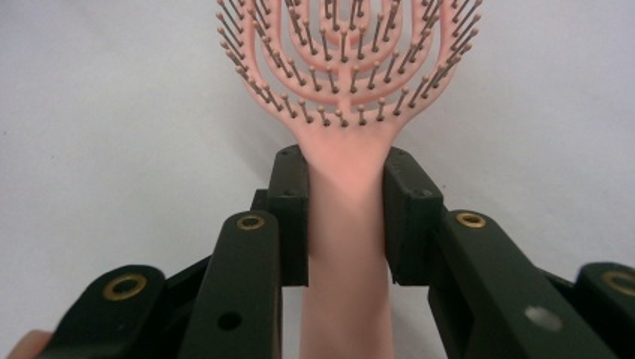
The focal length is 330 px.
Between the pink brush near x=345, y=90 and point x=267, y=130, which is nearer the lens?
The pink brush near x=345, y=90, it seems.
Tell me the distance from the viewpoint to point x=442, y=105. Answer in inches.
It's roughly 5.7 in from the lens.
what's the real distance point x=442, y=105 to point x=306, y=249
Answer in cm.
approx 10.1 cm
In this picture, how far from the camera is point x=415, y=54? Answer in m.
Close to 0.090 m.
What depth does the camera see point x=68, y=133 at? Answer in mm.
157 mm, roughly.
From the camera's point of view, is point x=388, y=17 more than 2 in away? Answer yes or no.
yes
